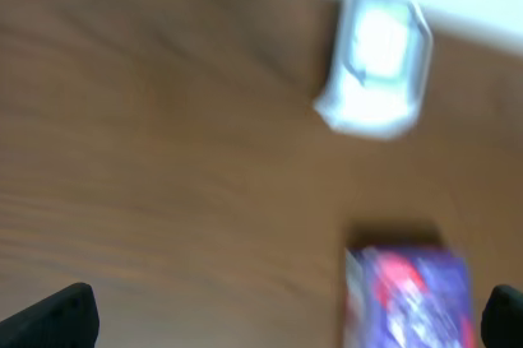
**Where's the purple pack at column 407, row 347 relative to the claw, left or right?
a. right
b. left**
a

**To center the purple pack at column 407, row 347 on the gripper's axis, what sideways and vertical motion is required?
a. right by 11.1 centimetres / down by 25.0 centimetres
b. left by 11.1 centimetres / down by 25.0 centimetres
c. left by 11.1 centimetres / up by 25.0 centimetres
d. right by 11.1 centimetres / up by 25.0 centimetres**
a

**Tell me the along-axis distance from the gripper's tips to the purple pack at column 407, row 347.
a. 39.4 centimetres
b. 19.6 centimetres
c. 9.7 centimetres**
b

